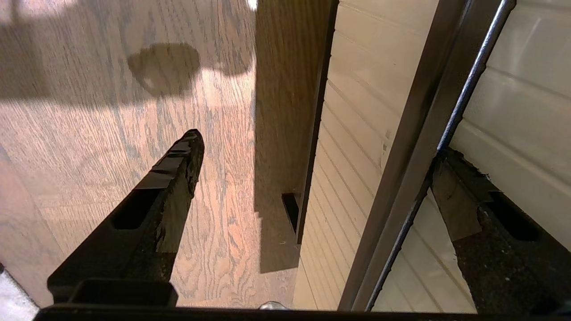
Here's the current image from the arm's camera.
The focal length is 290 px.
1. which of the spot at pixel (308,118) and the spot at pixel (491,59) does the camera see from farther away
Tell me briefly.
The spot at pixel (308,118), by depth.
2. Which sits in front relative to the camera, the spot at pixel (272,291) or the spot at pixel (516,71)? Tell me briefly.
The spot at pixel (516,71).
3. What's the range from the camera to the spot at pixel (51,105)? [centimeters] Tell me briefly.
Roughly 32.5 centimetres from the viewpoint.
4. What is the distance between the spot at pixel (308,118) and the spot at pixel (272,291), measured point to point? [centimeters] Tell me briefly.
44.4 centimetres or so.
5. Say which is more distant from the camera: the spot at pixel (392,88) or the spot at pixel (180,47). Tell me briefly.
That would be the spot at pixel (180,47).
